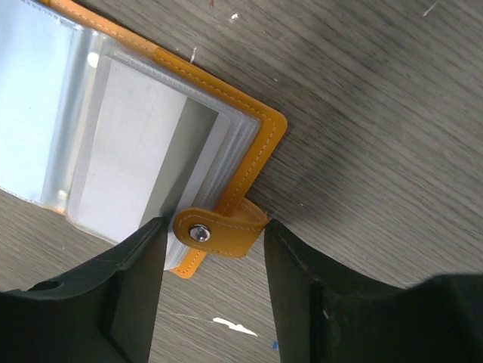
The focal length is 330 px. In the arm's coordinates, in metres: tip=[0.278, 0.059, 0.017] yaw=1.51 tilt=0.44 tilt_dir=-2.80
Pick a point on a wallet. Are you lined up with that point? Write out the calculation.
Wallet: at (63, 110)
Spot straight below the gripper: (213, 225)
Gap right in the image ≈ -0.064 m
Gap up in the image ≈ 0.050 m
Image right, in the arm's axes = (cos(yaw), sin(yaw)) = (cos(1.51), sin(1.51)) = (0.061, 0.998)
Image up, in the arm's axes = (-sin(yaw), cos(yaw)) = (-0.998, 0.061)
Move = gap right · image right + gap up · image up = -0.064 · (0.061, 0.998) + 0.050 · (-0.998, 0.061) = (-0.054, -0.061) m
New position = tip + move = (0.278, 0.059) + (-0.054, -0.061) = (0.224, -0.002) m
Distance to move = √((-0.054)² + (-0.061)²) = 0.081 m
Lined up (within 0.02 m)? 0.081 ≥ 0.02, so no
